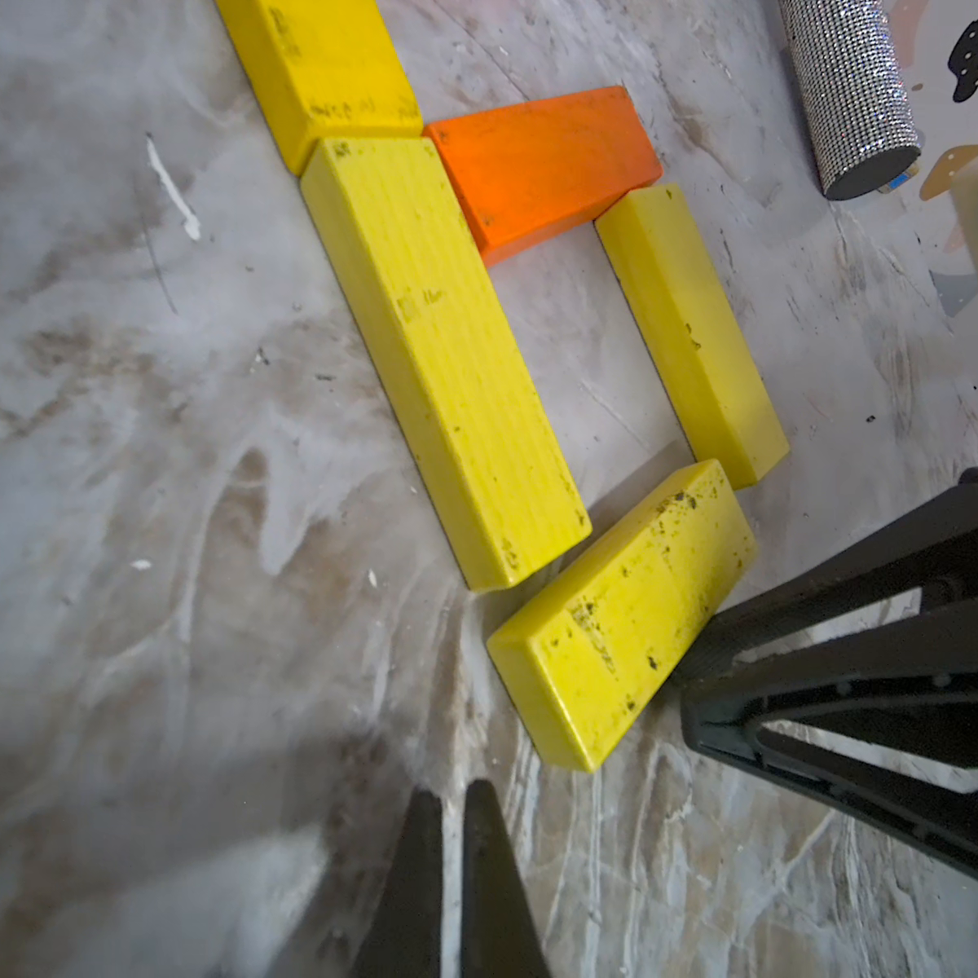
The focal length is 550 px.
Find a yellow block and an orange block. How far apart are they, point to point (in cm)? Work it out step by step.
Yellow block: pixel (651, 239), depth ≈ 16.0 cm
Orange block: pixel (543, 160), depth ≈ 13.9 cm
Gap in the image plane ≈ 3.7 cm
Depth gap = 16.0 − 13.9 = 2.1 cm
Straight-line distance = √(gap in the image plane² + depth gap²) = √(3.7² + 2.1²) = 4.3 cm
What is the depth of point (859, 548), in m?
0.133
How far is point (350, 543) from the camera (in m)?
0.105
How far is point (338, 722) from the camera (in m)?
0.098
